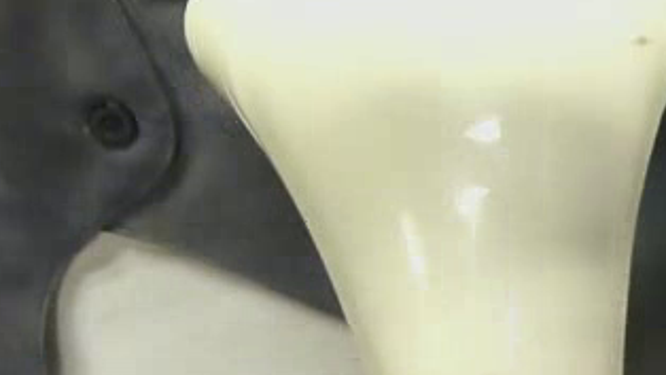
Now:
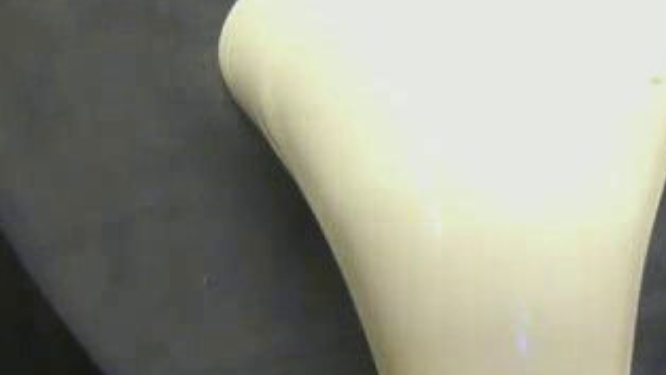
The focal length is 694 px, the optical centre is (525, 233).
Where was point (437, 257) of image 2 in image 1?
moved
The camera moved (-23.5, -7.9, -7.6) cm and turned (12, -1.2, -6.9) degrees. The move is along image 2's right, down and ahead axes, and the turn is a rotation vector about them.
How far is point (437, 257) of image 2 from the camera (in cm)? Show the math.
Match in image 1: it moved, so can't triangulate
Estimated depth ≈ 11.0 cm
